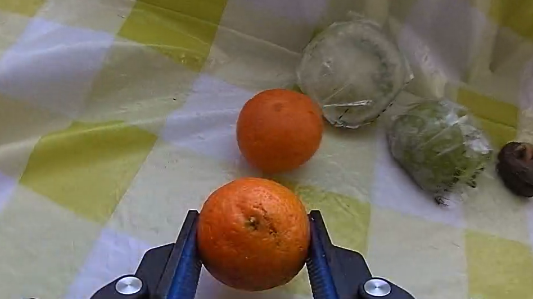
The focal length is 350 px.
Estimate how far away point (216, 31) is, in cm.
21.1
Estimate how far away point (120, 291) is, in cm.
7.0
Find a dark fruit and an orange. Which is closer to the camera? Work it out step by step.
Dark fruit: at (520, 162), depth ≈ 17.3 cm
Orange: at (252, 224), depth ≈ 9.3 cm
Compare the depths: 9.3 < 17.3
Closer to the camera: orange
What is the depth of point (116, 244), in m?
0.13
